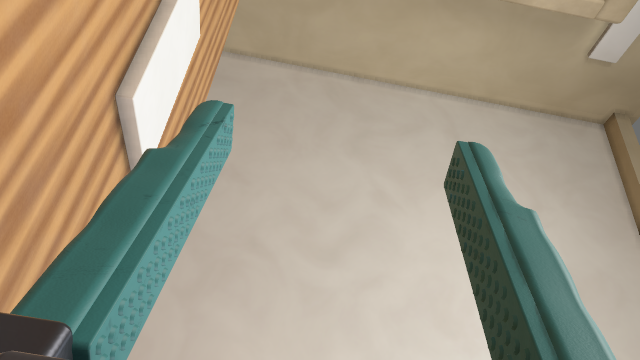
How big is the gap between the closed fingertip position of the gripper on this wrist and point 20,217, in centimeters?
50.4

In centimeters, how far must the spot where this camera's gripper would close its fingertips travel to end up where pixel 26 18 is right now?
45.7

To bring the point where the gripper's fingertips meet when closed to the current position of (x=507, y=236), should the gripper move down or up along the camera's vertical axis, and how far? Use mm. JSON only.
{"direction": "down", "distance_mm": 24}

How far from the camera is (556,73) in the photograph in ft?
10.59

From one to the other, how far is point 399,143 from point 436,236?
0.65 m

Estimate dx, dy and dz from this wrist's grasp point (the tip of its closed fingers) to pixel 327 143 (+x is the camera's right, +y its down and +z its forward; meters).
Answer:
(0.037, -0.201, 2.848)

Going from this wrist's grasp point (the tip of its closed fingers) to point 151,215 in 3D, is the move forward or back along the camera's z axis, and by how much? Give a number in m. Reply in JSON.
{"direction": "back", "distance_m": 0.062}

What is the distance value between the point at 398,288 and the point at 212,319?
2.933 feet

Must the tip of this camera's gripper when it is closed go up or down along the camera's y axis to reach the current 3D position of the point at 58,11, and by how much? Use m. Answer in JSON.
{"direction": "up", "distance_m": 0.168}

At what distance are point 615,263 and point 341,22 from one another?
2.05 meters

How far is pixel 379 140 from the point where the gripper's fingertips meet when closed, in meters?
2.96

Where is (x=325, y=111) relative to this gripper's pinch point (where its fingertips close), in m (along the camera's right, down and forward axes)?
(0.027, -0.407, 3.001)

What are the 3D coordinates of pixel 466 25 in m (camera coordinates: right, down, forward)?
(0.853, -0.900, 3.021)

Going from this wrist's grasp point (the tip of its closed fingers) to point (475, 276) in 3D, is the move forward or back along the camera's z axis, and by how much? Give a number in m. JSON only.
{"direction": "back", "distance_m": 0.043}

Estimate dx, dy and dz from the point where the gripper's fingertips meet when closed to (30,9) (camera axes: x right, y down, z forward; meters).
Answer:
(-0.285, -0.152, 0.330)

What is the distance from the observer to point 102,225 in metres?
0.10

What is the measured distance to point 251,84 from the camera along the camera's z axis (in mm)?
3204

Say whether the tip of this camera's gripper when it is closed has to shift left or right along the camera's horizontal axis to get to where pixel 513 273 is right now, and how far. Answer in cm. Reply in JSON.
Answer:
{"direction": "right", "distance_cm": 3.3}

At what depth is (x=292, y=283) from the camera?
245.3 cm

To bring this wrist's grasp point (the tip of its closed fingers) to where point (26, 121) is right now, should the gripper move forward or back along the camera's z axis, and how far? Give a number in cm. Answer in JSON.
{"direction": "forward", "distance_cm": 36.0}
